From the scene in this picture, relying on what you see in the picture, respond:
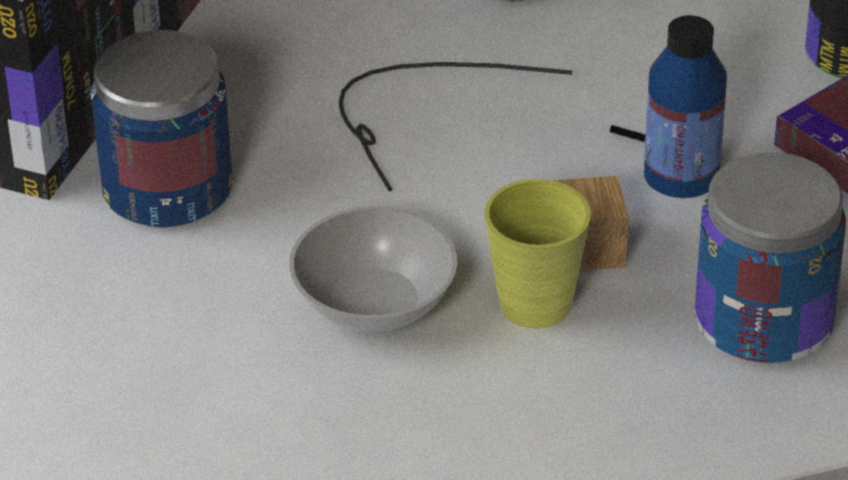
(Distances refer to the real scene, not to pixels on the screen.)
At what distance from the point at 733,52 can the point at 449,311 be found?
13.38 inches

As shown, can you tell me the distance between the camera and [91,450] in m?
1.685

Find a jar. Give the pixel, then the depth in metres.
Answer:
(770, 257), 1.674 metres

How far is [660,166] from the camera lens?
1.846 metres

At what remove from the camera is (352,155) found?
1895 mm

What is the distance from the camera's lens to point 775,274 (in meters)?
1.679

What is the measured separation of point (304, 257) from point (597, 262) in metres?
0.192

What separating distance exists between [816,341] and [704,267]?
0.285 ft

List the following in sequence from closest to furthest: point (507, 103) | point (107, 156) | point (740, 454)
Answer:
point (740, 454)
point (107, 156)
point (507, 103)

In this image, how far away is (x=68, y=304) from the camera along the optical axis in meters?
1.785

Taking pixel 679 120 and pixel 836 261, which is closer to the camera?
pixel 836 261

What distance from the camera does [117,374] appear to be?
5.693 feet

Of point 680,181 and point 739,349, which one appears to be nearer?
point 739,349

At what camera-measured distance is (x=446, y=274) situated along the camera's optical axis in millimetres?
1764

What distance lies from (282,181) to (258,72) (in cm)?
12.3

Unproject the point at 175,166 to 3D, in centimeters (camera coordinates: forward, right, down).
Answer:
(180.0, -16.2, -4.8)

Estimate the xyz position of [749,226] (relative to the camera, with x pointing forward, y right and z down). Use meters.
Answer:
(1.670, 0.197, -0.008)

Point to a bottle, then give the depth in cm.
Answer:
(685, 111), 180.8 cm

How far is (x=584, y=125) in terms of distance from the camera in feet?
6.288
